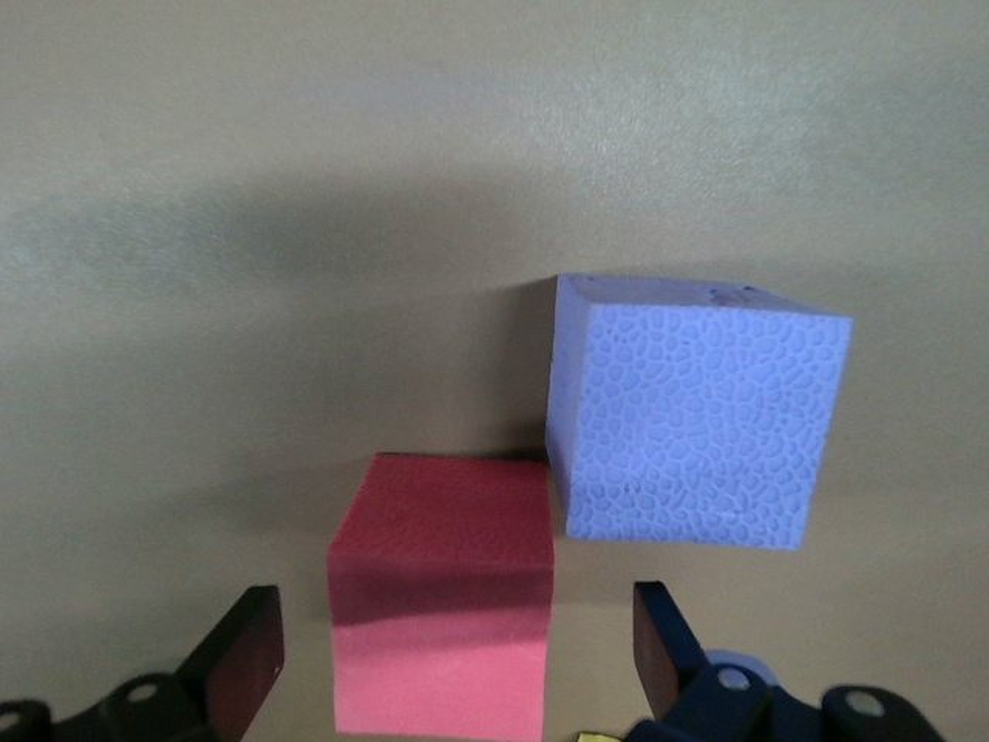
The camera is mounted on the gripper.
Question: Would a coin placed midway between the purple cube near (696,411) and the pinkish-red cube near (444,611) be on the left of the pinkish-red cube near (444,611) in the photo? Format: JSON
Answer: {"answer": "no"}

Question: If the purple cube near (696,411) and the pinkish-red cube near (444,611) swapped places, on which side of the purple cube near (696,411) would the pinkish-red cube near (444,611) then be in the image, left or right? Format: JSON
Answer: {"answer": "right"}

